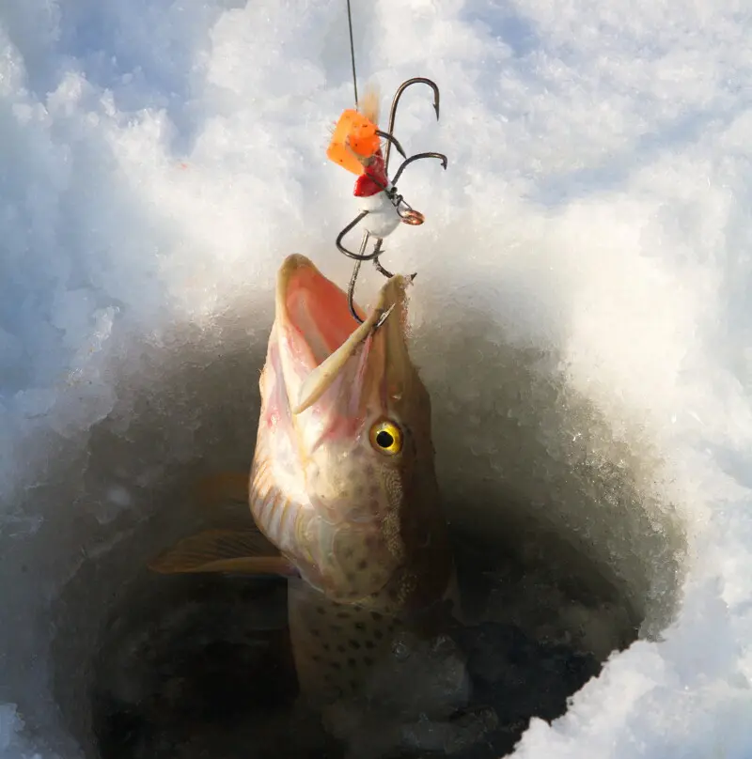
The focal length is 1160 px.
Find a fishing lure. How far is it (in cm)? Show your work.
Pixel: (375, 178)
Endpoints: (362, 322), (375, 93)
Size in the image = √((375 - 362)² + (322 - 93)²) = 229 px
Physical size ≈ 7.2 cm
Distance from the camera = focal length × physical size / size in the image = 1160 × 7.2 / 229 = 36.5 cm
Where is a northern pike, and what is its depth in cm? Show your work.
Pixel: (339, 487)
Endpoints: (305, 258), (343, 698)
Size in the image = √((343 - 305)² + (698 - 258)²) = 442 px
Physical size ≈ 16.6 cm
Distance from the camera = focal length × physical size / size in the image = 1160 × 16.6 / 442 = 43.6 cm
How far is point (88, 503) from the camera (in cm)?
45.5
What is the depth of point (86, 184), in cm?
46.8
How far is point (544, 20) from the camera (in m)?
0.54
